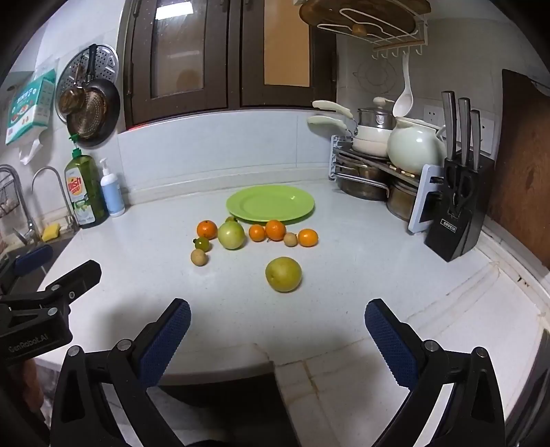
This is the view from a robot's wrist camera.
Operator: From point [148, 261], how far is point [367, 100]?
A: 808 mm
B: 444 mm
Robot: A
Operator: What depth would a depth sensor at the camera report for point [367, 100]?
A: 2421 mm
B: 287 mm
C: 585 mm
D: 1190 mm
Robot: C
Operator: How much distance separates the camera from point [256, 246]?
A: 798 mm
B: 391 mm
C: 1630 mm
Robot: B
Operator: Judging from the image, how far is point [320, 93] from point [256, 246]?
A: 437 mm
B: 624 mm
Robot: B
